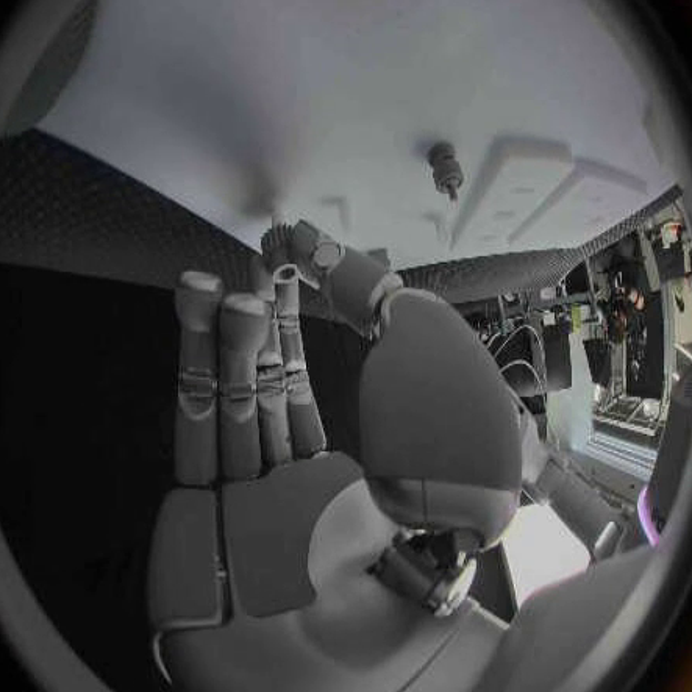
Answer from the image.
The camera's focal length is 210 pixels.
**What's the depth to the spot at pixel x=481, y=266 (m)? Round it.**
0.26m.

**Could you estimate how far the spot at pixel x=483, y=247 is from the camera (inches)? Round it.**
7in.

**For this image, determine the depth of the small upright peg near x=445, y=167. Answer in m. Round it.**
0.08m.

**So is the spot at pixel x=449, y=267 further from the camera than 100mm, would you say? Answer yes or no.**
Yes.

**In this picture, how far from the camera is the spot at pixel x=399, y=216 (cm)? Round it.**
13cm.

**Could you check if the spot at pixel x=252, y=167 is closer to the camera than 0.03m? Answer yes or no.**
No.

